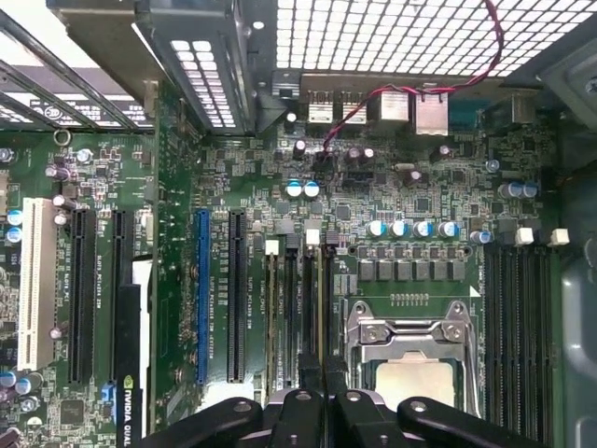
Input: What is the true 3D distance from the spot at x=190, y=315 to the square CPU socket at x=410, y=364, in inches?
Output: 4.7
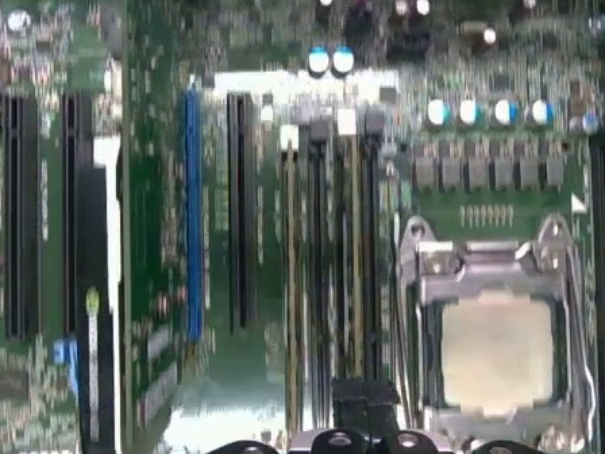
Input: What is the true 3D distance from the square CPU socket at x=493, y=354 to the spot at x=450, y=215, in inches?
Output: 2.2
